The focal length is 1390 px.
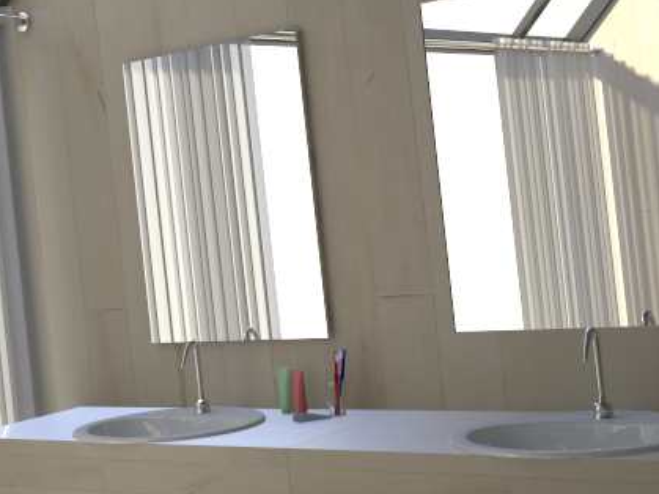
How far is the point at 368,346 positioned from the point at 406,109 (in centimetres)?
66

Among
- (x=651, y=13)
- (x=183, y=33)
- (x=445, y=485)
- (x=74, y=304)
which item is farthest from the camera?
(x=74, y=304)

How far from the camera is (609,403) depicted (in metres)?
3.35

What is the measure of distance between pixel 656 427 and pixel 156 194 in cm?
169

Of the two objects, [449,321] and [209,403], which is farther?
[209,403]

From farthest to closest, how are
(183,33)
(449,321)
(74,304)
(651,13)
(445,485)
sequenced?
(74,304)
(183,33)
(449,321)
(651,13)
(445,485)

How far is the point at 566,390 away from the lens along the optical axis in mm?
3565

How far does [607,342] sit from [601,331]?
30 mm

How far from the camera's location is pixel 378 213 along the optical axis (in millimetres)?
3821

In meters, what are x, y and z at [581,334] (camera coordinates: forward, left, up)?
(3.53, -0.61, -0.21)

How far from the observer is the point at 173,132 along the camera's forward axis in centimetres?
416

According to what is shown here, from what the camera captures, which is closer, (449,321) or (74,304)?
(449,321)

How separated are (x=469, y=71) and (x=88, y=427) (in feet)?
4.79

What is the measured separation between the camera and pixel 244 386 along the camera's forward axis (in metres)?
4.12

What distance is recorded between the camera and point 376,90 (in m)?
3.79

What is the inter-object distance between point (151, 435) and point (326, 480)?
2.90ft

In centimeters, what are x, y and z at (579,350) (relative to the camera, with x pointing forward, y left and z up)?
(354, -61, -25)

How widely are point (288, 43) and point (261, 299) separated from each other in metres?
0.74

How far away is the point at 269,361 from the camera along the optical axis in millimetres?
4065

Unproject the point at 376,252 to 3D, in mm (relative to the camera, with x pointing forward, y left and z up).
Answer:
(3834, -125, -14)

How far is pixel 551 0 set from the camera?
3.50 meters

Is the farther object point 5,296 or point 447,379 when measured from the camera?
point 5,296

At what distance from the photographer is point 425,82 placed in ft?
12.2
